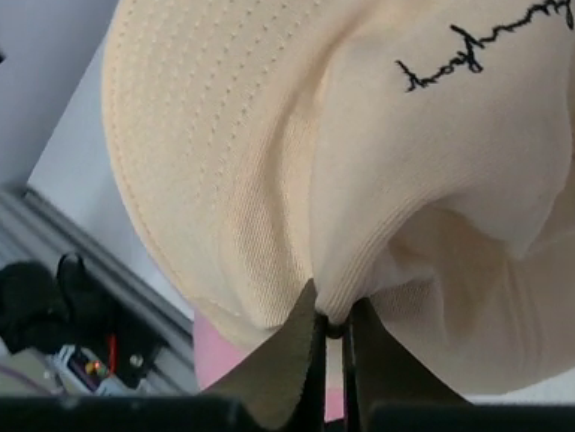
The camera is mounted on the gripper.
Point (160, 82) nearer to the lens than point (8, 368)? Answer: Yes.
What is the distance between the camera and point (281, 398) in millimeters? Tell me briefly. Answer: 76 millimetres from the camera.
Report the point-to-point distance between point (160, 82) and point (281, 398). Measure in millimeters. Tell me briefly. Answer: Best guess: 113 millimetres.
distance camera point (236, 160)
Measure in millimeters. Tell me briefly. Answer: About 163 millimetres.
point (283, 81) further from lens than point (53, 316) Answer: No.
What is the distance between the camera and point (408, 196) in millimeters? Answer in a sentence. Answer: I'd estimate 130 millimetres.
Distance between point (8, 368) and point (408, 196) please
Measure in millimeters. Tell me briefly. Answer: Straight line: 780 millimetres.
